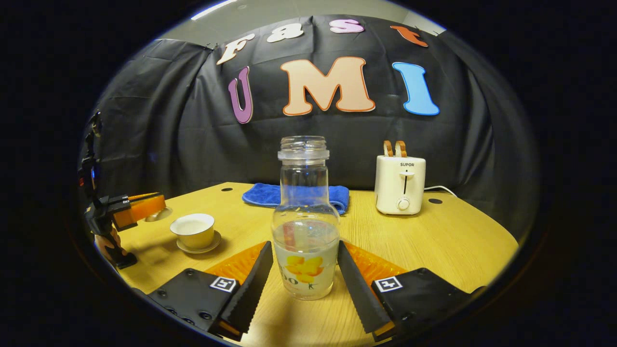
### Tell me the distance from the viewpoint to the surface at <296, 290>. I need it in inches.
approx. 4.5 inches

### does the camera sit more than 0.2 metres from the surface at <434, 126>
yes

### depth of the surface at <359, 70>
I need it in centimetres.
approx. 42.4 centimetres

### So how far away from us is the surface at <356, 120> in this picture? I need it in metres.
approx. 0.489 metres

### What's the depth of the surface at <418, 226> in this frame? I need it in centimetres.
approx. 26.6 centimetres

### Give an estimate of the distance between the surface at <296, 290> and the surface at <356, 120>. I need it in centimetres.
approx. 54.5 centimetres

